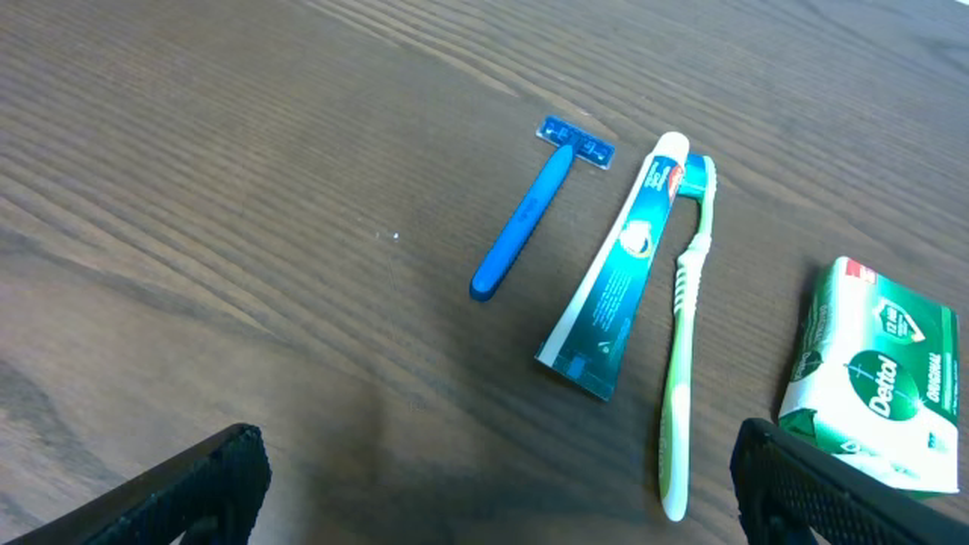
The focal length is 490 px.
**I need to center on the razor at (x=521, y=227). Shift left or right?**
It's right for the razor at (x=521, y=227).

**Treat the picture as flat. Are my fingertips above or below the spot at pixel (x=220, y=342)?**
The fingertips appear below the spot at pixel (x=220, y=342) in the picture.

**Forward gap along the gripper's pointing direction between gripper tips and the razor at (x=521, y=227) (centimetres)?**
Looks like 14.3 cm.

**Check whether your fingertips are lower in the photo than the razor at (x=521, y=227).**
Yes.

